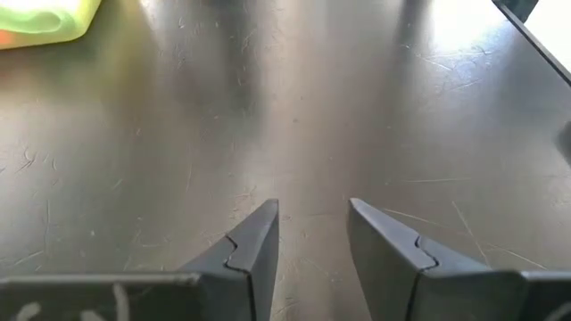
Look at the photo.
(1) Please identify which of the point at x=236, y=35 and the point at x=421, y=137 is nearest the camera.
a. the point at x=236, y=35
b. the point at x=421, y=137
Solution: b. the point at x=421, y=137
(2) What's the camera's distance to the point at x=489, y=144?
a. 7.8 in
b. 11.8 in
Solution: a. 7.8 in
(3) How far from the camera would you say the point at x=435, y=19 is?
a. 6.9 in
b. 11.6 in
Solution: b. 11.6 in
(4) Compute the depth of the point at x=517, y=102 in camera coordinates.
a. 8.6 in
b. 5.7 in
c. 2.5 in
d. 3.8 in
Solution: a. 8.6 in
